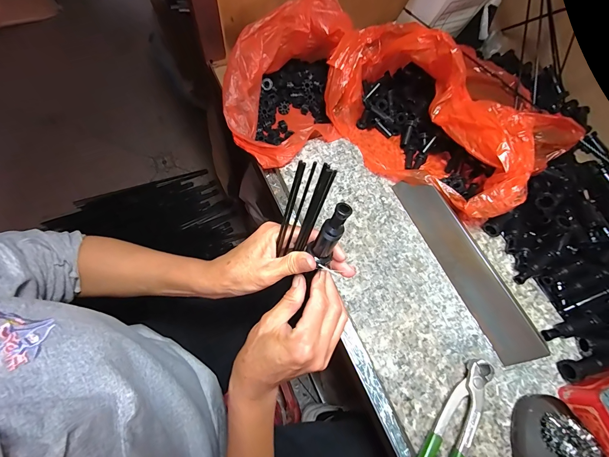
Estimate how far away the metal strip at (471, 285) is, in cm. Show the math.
Endpoints: (417, 185), (528, 361)
True size ≈ 27.6 cm
Size in the image = √((528 - 417)² + (361 - 185)²) = 208 px
Focal length ≈ 300 px
Depth = focal length × true size / size in the image = 300 × 27.6 / 208 = 39.8 cm
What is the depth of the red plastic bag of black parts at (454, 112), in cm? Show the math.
Endpoints: (332, 52), (528, 184)
True size ≈ 35.5 cm
Size in the image = √((528 - 332)² + (184 - 52)²) = 236 px
Depth = focal length × true size / size in the image = 300 × 35.5 / 236 = 45.1 cm
